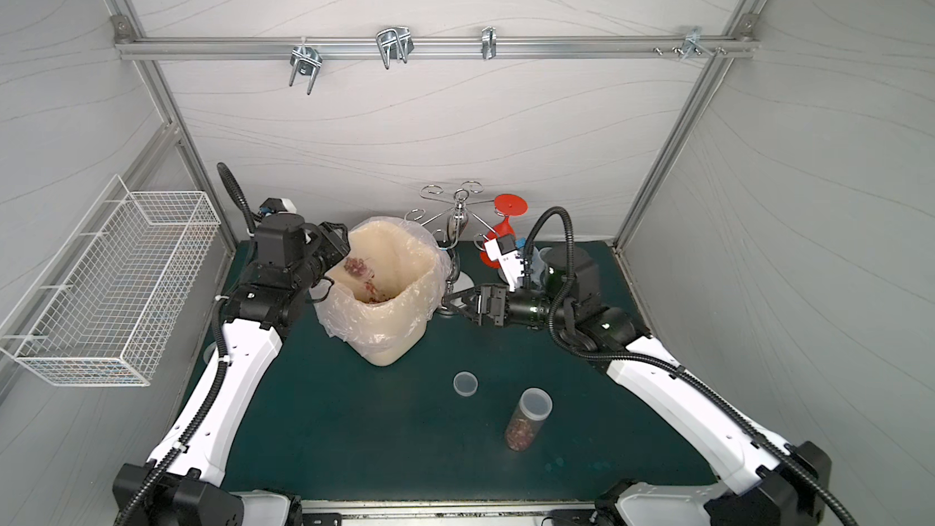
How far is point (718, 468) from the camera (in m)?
0.447
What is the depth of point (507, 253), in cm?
64.4
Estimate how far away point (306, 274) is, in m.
0.608
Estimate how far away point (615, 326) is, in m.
0.543
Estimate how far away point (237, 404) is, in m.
0.457
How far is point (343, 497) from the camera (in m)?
0.797
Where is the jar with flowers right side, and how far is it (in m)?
(535, 404), 0.741 m
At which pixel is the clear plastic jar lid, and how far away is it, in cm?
(465, 384), 94.7 cm
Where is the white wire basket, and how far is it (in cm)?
(107, 307), 69.9 cm
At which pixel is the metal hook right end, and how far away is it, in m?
(693, 38), 0.780 m
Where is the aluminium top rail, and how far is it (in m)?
(384, 49), 0.777 m
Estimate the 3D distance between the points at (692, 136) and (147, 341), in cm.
119.6
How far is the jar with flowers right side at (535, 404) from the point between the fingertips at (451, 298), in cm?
25.2
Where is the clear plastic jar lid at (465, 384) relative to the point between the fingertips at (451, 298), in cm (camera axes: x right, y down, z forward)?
5.5, 20.9, 24.8
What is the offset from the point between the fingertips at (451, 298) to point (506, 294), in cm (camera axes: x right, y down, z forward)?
7.6, -0.9, -7.5
